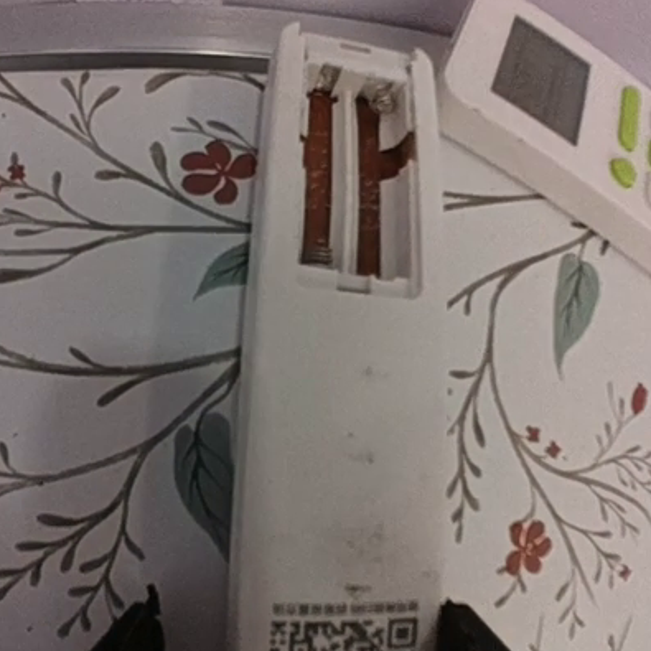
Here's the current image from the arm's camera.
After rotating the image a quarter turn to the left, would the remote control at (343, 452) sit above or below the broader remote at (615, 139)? below
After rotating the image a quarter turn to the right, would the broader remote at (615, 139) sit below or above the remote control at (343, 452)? below
